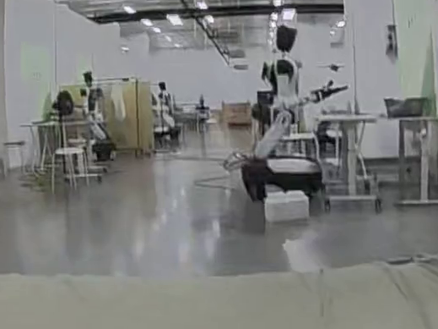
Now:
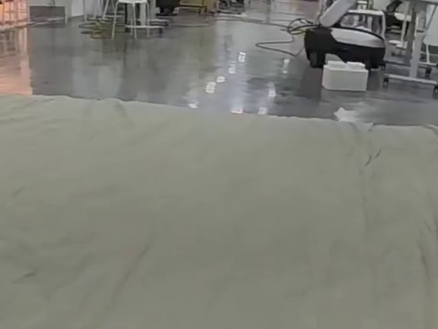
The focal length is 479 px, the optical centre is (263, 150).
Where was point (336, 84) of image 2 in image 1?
[279, 215]
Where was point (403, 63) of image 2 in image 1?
[341, 181]
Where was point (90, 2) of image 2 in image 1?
[28, 153]
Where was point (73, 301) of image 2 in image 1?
out of view
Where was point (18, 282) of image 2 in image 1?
out of view
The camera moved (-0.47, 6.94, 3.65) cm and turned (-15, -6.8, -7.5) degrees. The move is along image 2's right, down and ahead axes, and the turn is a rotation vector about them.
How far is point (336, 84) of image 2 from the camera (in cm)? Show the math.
Match in image 1: (279, 215)
Lens distortion: small
Corrected for the turn = (279, 215) rotated by (15, 6.8, 7.5) degrees = (336, 94)
Parallax in y = 94 − 84 = 10 px
Pixels from centre = 94 − 150 = -56 px
Depth = (focal length × move down − pixels from centre × move ahead) ÷ parallax = (479 × 6.94 − (-56) × 3.65) ÷ 10 = (3324.26 − (-204.4)) ÷ 10 = 3528.66 ÷ 10 = 352.9 cm
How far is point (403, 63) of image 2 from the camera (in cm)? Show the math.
Match in image 1: (341, 181)
Lens distortion: too large to triangulate
Depth by eye ≈ 423.6 cm
